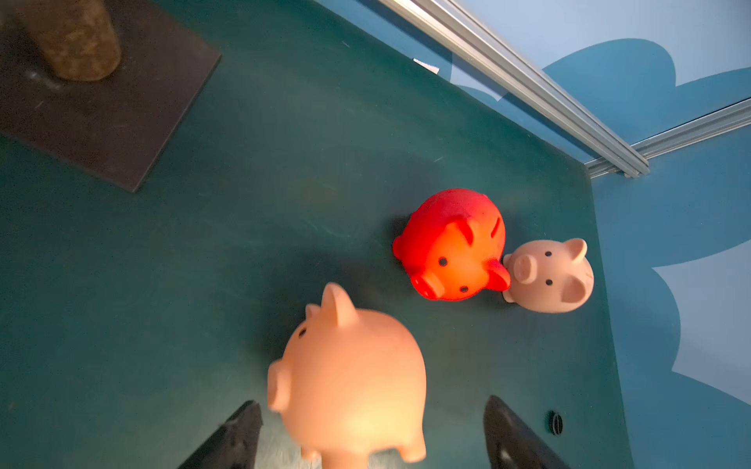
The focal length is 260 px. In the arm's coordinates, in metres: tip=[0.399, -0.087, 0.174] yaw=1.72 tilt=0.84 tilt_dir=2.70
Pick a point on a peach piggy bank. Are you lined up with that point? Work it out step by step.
Peach piggy bank: at (348, 375)
Going straight down, the gripper lands at: (295, 351)
Offset right in the picture ≈ 0.026 m
Offset up in the picture ≈ -0.012 m
Picture right, in the arm's axes = (cos(yaw), sin(yaw)) = (cos(1.72), sin(1.72)) = (-0.149, 0.989)
Picture up, in the arm's axes = (-sin(yaw), cos(yaw)) = (-0.989, -0.149)
Move = offset right * picture right + offset up * picture up = 0.026 * (-0.149, 0.989) + (-0.012) * (-0.989, -0.149) = (0.008, 0.028) m
Target = tip + move = (0.399, -0.087) + (0.008, 0.028) = (0.407, -0.059) m
Length of the move = sqrt(0.008^2 + 0.028^2) = 0.029 m
Lined up (within 0.02 m)? 0.029 >= 0.02, so no
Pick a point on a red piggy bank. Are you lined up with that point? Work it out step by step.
Red piggy bank: at (450, 243)
Going straight down, the gripper lands at: (295, 351)
Offset right in the picture ≈ 0.131 m
Offset up in the picture ≈ 0.079 m
Picture right, in the arm's axes = (cos(yaw), sin(yaw)) = (cos(1.72), sin(1.72)) = (-0.149, 0.989)
Picture up, in the arm's axes = (-sin(yaw), cos(yaw)) = (-0.989, -0.149)
Move = offset right * picture right + offset up * picture up = 0.131 * (-0.149, 0.989) + 0.079 * (-0.989, -0.149) = (-0.098, 0.118) m
Target = tip + move = (0.399, -0.087) + (-0.098, 0.118) = (0.301, 0.031) m
Length of the move = sqrt((-0.098)^2 + 0.118^2) = 0.153 m
Lined up (within 0.02 m)? 0.153 >= 0.02, so no
